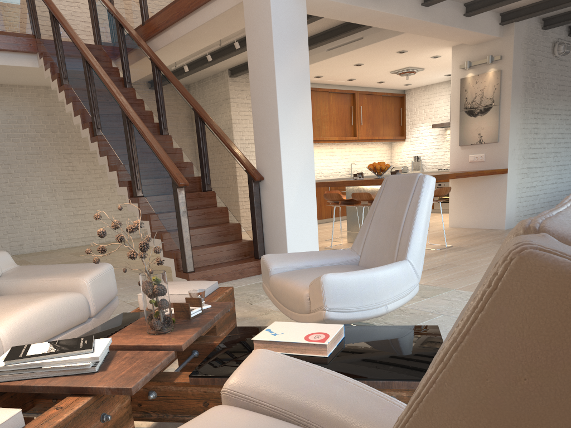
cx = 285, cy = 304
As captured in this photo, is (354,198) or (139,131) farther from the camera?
(354,198)

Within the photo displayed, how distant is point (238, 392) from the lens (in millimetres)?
1352

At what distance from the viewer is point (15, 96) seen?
8367 millimetres

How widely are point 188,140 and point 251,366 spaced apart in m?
5.39

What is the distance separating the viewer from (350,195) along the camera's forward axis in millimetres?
7107

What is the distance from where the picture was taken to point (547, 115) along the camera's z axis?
7809 millimetres

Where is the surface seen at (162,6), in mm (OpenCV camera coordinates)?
(-1654, -4013, 6539)

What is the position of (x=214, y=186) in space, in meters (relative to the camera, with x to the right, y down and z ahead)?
(-0.86, -1.43, 5.91)

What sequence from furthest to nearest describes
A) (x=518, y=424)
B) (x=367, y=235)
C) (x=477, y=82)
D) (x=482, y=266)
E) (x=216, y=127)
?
(x=477, y=82)
(x=216, y=127)
(x=482, y=266)
(x=367, y=235)
(x=518, y=424)

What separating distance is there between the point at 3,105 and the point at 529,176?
8820 millimetres

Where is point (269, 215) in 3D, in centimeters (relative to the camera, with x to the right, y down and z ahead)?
(-18, -97, 527)

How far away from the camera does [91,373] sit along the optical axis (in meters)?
1.78

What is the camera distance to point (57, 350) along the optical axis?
184 cm

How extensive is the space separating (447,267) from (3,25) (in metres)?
7.00

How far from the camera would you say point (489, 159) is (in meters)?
7.51

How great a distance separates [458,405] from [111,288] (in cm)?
339

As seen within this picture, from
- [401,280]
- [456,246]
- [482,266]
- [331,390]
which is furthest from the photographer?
[456,246]

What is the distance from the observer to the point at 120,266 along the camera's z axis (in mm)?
6623

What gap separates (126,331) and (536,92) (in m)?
7.75

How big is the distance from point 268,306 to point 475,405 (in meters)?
3.68

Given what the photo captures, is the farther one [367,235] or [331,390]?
[367,235]

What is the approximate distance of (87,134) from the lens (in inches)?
246

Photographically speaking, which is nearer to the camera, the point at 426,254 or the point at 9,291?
the point at 9,291
